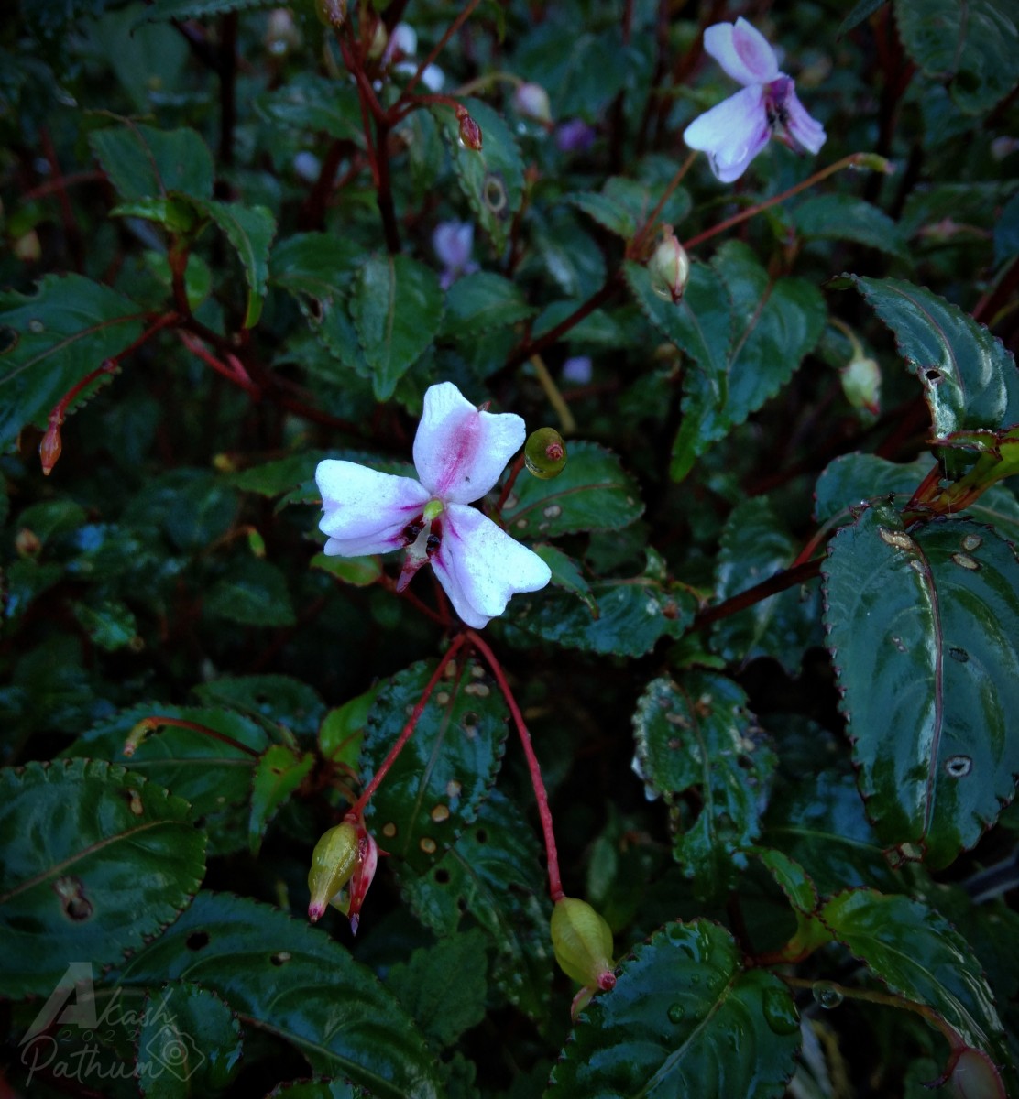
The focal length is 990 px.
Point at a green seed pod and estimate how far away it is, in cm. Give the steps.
Pixel: (331, 866)
Edges: (312, 921), (348, 821)
Size in pixels = √((348 - 312)² + (921 - 821)²) = 106 px
Physical size ≈ 1.4 cm
Depth = focal length × physical size / size in pixels = 990 × 1.4 / 106 = 13.1 cm
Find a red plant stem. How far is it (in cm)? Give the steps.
Pixel: (532, 766)
Edges: (473, 630), (563, 896)
Size in pixels = √((563 - 473)² + (896 - 630)²) = 281 px
Physical size ≈ 4.0 cm
Depth = focal length × physical size / size in pixels = 990 × 4.0 / 281 = 14.1 cm
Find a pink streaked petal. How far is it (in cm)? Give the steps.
Pixel: (483, 565)
Edges: (442, 516), (510, 597)
Size in pixels = √((510 - 442)² + (597 - 516)²) = 106 px
Physical size ≈ 1.4 cm
Depth = focal length × physical size / size in pixels = 990 × 1.4 / 106 = 13.1 cm
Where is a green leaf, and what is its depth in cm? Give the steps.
Pixel: (731, 342)
Edges: (684, 476), (750, 252)
Size in pixels = √((750 - 684)² + (476 - 252)²) = 234 px
Physical size ≈ 4.0 cm
Depth = focal length × physical size / size in pixels = 990 × 4.0 / 234 = 16.9 cm
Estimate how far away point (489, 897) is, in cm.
16.3
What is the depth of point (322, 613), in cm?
23.6
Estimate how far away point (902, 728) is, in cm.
12.7
